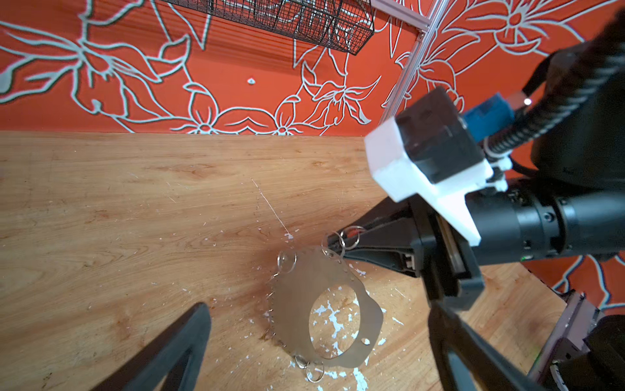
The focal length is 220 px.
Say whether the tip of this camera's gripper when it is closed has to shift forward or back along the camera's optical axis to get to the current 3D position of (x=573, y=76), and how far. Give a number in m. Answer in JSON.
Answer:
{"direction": "back", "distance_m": 0.023}

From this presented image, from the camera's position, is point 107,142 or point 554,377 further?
point 107,142

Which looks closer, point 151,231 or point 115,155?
point 151,231

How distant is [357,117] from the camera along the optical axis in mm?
874

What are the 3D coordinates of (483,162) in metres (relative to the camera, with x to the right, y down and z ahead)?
(0.075, -0.011, 0.099)

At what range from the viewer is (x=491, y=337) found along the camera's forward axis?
374 millimetres

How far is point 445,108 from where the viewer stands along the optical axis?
0.310 feet

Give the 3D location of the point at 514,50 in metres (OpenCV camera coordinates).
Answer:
(0.552, -0.360, 0.610)

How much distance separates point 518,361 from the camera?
0.35 m

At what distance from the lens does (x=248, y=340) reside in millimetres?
277

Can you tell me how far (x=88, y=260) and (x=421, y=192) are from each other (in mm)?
411

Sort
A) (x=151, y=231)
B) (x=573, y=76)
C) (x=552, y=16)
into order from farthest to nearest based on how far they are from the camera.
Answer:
(x=552, y=16), (x=151, y=231), (x=573, y=76)

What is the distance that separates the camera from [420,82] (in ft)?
2.74

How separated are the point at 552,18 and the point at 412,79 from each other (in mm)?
379

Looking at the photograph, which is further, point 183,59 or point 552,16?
point 552,16

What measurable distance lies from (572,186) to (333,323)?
294 mm

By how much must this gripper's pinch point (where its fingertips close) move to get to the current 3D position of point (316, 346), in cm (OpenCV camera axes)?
(0.1, 14.6, 19.7)

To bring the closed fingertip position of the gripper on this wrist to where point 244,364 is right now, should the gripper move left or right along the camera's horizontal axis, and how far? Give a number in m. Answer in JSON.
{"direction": "left", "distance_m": 0.085}

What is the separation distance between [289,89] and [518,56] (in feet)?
2.11

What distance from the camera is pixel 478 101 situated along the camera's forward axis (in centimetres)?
69.2

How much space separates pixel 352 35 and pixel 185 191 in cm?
56.3

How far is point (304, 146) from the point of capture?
69.5 centimetres

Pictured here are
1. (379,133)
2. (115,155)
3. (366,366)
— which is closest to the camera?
(379,133)

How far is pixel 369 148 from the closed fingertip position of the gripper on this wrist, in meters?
0.08

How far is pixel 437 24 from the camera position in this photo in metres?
0.76

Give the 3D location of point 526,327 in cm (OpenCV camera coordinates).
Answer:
(39.4, 24.4, 41.1)

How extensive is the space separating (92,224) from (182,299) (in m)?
0.18
